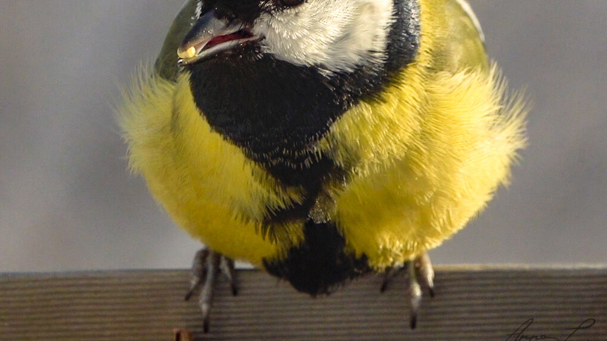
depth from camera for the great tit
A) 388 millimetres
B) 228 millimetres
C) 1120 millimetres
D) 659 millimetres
B
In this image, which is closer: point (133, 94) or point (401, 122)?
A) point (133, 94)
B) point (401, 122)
B
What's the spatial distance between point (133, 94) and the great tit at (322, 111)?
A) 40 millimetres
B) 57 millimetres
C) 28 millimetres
B
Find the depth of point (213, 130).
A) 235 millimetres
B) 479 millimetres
A
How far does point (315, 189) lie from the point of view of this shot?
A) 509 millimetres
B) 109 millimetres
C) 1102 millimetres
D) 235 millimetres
D
